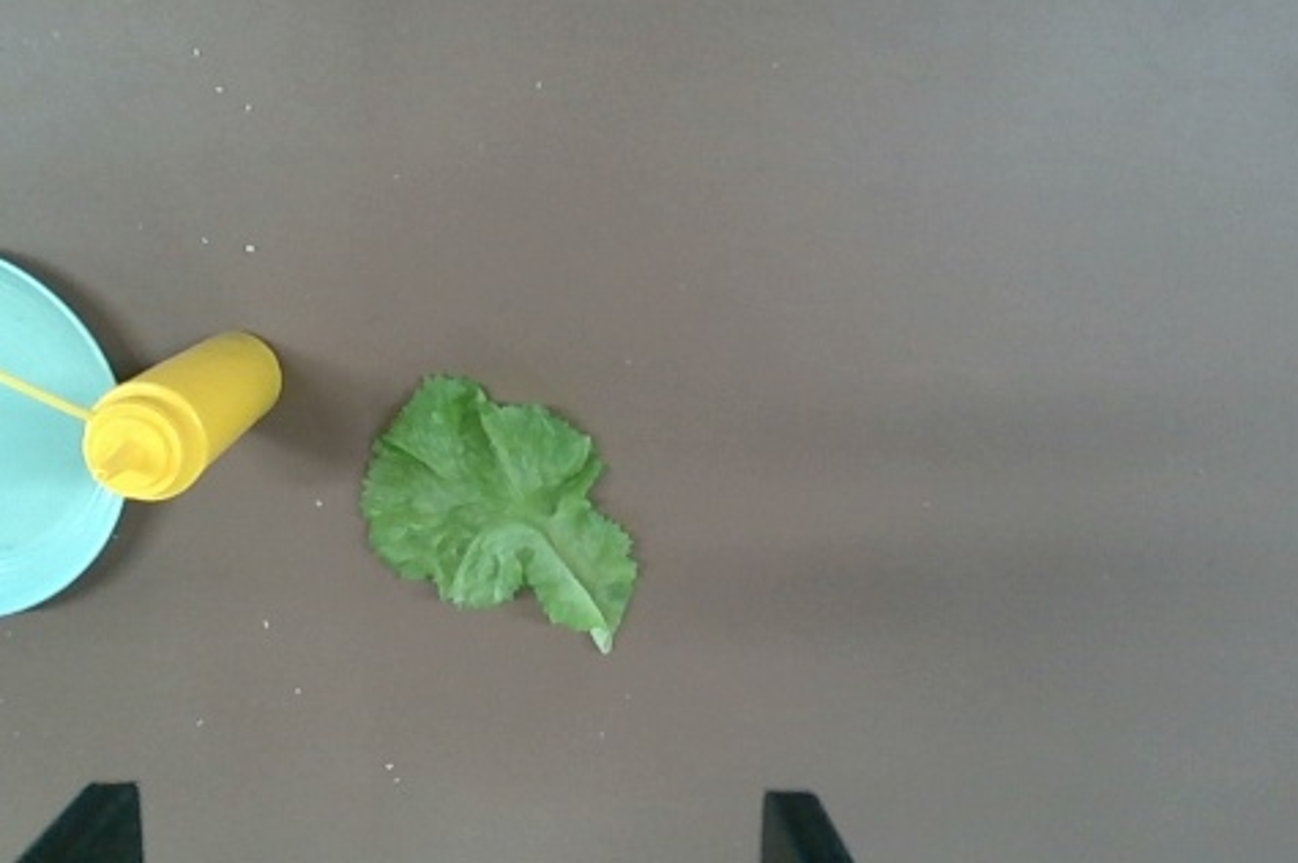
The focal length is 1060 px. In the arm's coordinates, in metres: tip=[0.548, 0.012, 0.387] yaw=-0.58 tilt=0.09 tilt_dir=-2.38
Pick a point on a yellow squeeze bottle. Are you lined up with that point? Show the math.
Yellow squeeze bottle: at (162, 424)
Where the gripper would land: (517, 395)
Offset right in the image ≈ -0.131 m
Offset up in the image ≈ 0.015 m (as if seen from straight overhead; perspective puts the point's pixel below the landing spot)
Image right, in the arm's axes = (cos(yaw), sin(yaw)) = (cos(-0.58), sin(-0.58)) = (0.836, -0.548)
Image up, in the arm's axes = (-sin(yaw), cos(yaw)) = (0.548, 0.836)
Move = offset right × image right + offset up × image up = -0.131 × (0.836, -0.548) + 0.015 × (0.548, 0.836) = (-0.101, 0.084) m
Target = tip + move = (0.548, 0.012) + (-0.101, 0.084) = (0.447, 0.096) m
Length of the move = √((-0.101)² + 0.084²) = 0.131 m
Lined up (within 0.02 m)? 0.131 ≥ 0.02, so no
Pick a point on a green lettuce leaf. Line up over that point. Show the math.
Green lettuce leaf: at (479, 509)
Where the gripper would land: (517, 395)
Offset right in the image ≈ -0.020 m
Offset up in the image ≈ -0.059 m
Image right, in the arm's axes = (cos(yaw), sin(yaw)) = (cos(-0.58), sin(-0.58)) = (0.836, -0.548)
Image up, in the arm's axes = (-sin(yaw), cos(yaw)) = (0.548, 0.836)
Move = offset right × image right + offset up × image up = -0.020 × (0.836, -0.548) + (-0.059) × (0.548, 0.836) = (-0.049, -0.038) m
Target = tip + move = (0.548, 0.012) + (-0.049, -0.038) = (0.499, -0.026) m
Length of the move = √((-0.049)² + (-0.038)²) = 0.062 m
Lined up before the move (within 0.02 m)? 0.062 ≥ 0.02, so no
